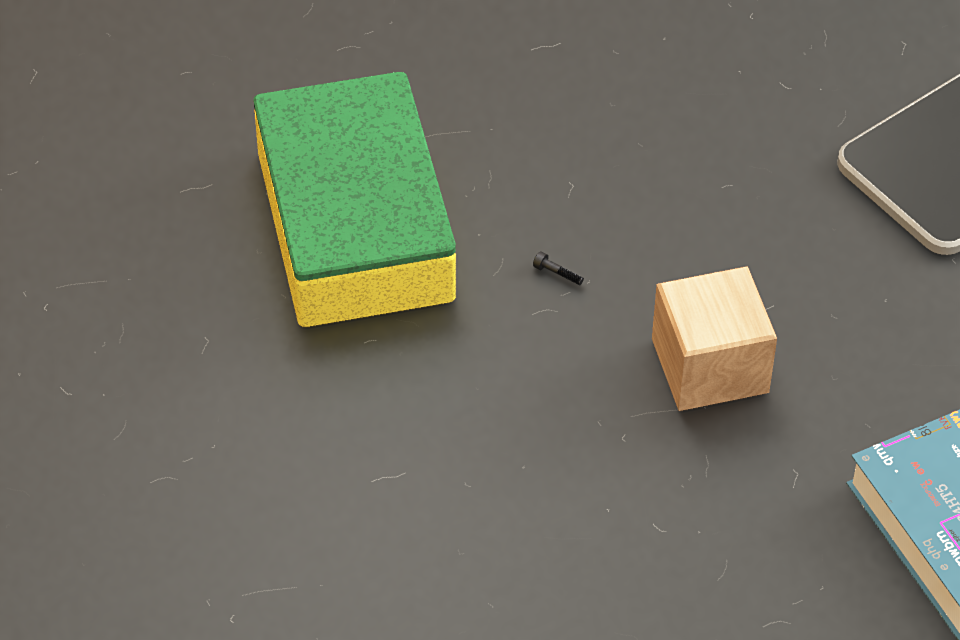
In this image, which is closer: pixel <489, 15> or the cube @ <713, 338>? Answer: It's the cube @ <713, 338>.
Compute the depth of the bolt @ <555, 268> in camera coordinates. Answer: Around 118.2 centimetres.
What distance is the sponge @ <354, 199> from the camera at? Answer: It's about 116.4 centimetres away.
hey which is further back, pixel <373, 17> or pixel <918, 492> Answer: It would be pixel <373, 17>.
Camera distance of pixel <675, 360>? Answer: It's 112.7 centimetres away.
